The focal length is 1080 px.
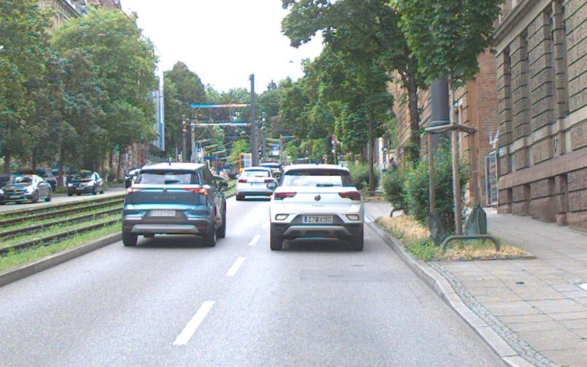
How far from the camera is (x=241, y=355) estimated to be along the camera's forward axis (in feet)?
29.3

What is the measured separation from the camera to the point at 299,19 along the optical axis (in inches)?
1059

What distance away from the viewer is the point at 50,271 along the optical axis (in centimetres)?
1590

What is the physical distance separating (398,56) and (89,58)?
2090 inches

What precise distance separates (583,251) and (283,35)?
38.3 feet

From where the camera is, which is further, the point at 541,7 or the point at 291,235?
the point at 541,7

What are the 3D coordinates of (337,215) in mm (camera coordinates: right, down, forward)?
(767, 531, 18931)

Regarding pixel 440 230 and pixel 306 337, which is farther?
pixel 440 230

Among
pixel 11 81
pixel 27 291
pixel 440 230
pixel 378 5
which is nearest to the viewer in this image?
pixel 27 291

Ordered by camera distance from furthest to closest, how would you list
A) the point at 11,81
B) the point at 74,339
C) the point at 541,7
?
the point at 11,81
the point at 541,7
the point at 74,339

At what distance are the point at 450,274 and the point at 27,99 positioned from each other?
46889 millimetres

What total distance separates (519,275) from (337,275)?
2.97 m

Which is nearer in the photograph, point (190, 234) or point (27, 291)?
point (27, 291)

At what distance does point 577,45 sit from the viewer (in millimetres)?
21382

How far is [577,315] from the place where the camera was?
10548 millimetres

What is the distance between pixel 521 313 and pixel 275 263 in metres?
6.87

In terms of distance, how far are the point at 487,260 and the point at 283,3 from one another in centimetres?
1251

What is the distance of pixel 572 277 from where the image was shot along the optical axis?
43.7ft

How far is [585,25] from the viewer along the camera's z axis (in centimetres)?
2064

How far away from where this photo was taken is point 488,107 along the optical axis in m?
34.9

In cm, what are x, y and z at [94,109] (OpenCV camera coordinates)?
(-1377, -490, 7542)

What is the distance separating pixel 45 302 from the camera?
40.4 feet

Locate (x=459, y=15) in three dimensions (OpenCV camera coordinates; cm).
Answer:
(279, -269, 1796)
